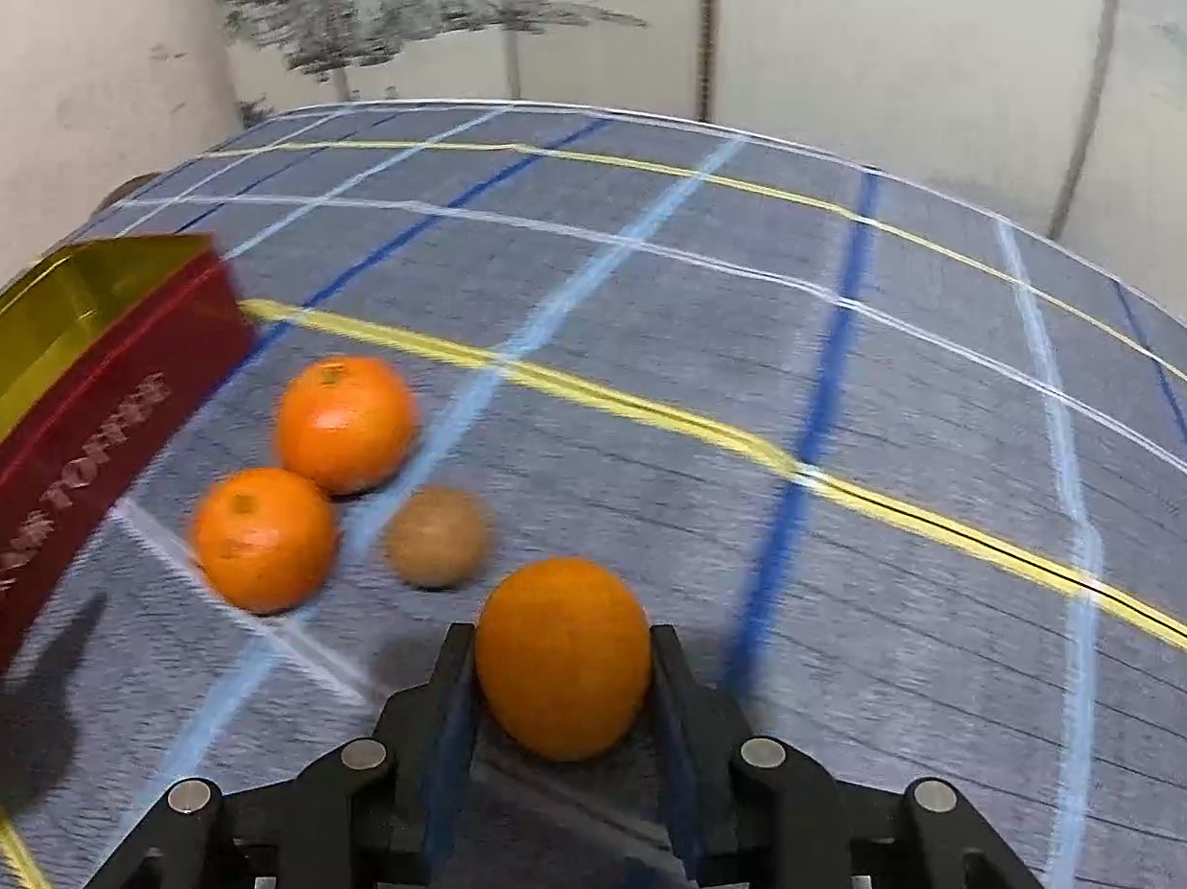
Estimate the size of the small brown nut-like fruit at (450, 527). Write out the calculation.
Physical size ≈ 2.5 cm
Endpoints: (400, 578), (477, 501)
Size in the image = √((477 - 400)² + (578 - 501)²) = 109 px
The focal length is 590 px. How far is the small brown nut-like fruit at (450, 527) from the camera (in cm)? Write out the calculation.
Distance from the camera = focal length × physical size / size in the image = 590 × 2.5 / 109 = 13.5 cm
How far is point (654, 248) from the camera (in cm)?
24.8
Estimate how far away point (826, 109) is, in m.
0.57
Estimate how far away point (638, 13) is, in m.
0.63
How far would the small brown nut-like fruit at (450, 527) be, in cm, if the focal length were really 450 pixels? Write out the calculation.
Distance from the camera = focal length × physical size / size in the image = 450 × 2.5 / 109 = 10.3 cm
